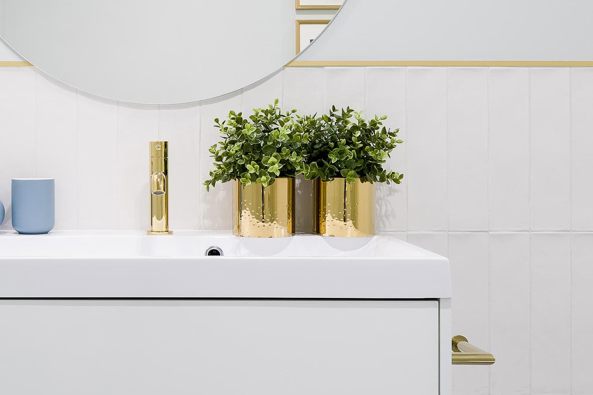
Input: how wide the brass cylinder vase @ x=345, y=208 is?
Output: 0.11 metres
